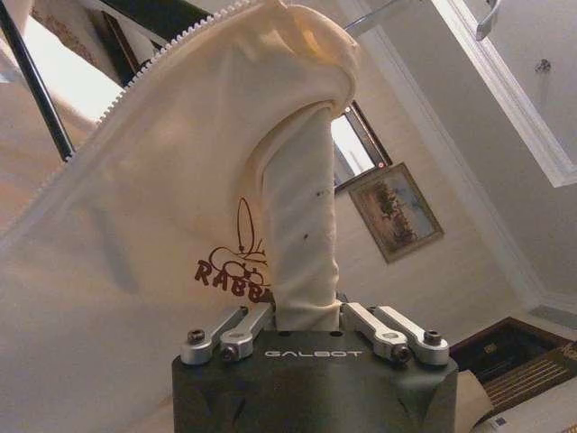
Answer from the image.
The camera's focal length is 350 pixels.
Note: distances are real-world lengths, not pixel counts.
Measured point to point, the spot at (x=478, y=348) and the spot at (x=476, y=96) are 7.3 feet apart.
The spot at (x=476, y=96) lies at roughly 9.0 feet from the camera.
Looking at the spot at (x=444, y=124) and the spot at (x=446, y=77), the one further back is the spot at (x=444, y=124).
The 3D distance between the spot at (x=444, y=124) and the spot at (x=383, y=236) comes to 4.1 feet.
